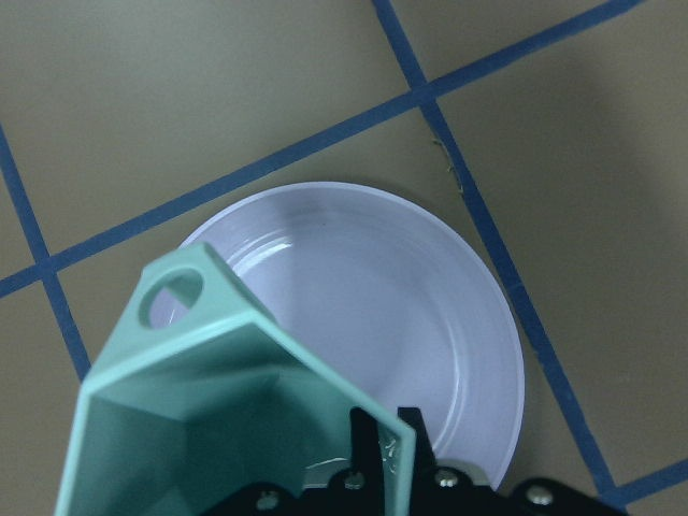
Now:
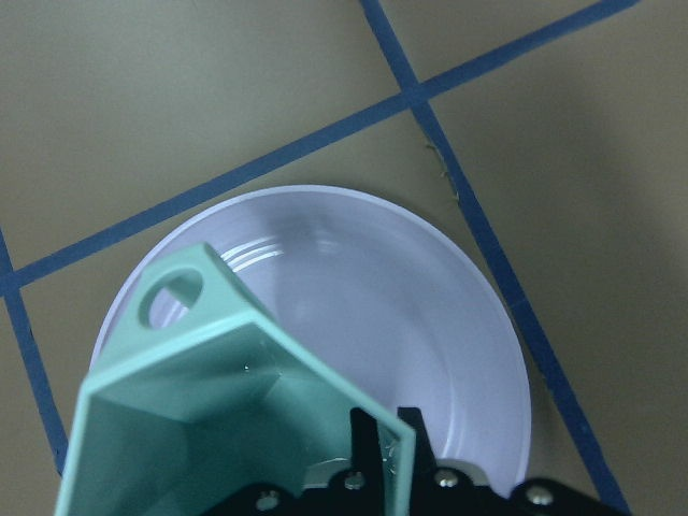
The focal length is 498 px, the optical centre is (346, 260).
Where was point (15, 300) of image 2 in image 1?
[53, 283]
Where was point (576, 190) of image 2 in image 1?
[569, 185]
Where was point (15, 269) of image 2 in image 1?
[51, 254]
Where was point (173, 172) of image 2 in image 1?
[197, 164]
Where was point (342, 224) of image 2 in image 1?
[357, 216]
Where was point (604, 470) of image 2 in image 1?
[585, 432]
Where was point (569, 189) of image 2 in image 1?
[562, 184]
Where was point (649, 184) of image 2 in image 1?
[635, 179]
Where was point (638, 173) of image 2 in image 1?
[625, 169]
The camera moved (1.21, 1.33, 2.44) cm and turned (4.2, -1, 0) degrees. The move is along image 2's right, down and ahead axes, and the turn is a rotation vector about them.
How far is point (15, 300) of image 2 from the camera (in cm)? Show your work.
Match in image 1: (53, 283)
Lens distortion: small
Corrected for the turn = (53, 283) rotated by (-4.2, 1, 0) degrees = (63, 319)
Parallax in x = 63 - 15 = 48 px
Pixels from centre = 63 - 346 = -283 px
Depth = (focal length × move right - pixels from centre × move ahead) / parallax = (498 × 1.21 - (-283) × 2.44) / 48 = (602.58 - (-690.52)) / 48 = 1293.1 / 48 = 26.9 cm
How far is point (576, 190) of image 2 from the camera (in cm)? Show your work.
Match in image 1: (569, 185)
Lens distortion: small
Corrected for the turn = (569, 185) rotated by (-4.2, 1, 0) degrees = (578, 222)
Parallax in y = 222 - 190 = 32 px
Pixels from centre = 222 - 260 = -38 px
Depth = (focal length × move down - pixels from centre × move ahead) / parallax = (498 × 1.33 - (-38) × 2.44) / 32 = (662.34 - (-92.72)) / 32 = 755.06 / 32 = 23.6 cm
